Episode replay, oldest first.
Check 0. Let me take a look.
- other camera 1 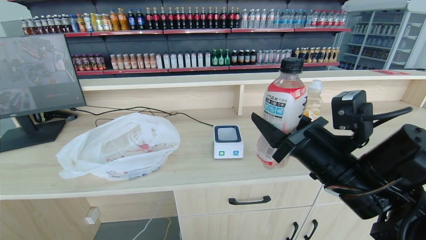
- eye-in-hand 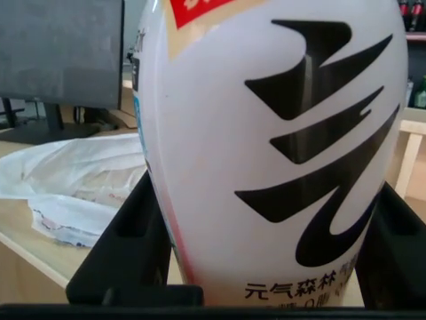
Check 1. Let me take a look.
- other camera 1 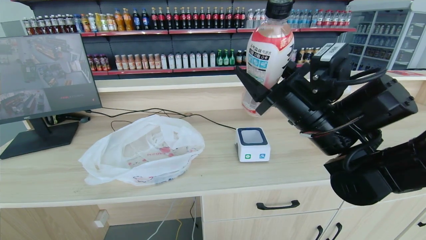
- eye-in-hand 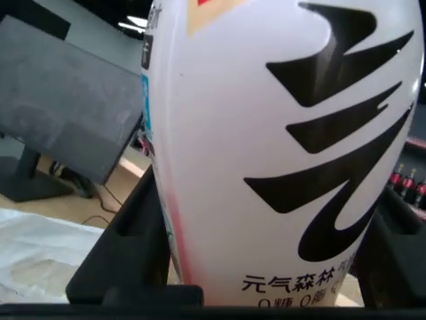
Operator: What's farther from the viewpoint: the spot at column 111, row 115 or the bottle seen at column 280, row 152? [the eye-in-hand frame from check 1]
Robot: The spot at column 111, row 115.
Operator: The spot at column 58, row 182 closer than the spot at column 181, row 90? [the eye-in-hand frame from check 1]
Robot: No.
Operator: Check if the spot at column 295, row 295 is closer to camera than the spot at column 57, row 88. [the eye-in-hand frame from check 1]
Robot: Yes.
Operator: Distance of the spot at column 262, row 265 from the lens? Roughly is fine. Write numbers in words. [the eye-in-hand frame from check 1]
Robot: Seventy-one millimetres.
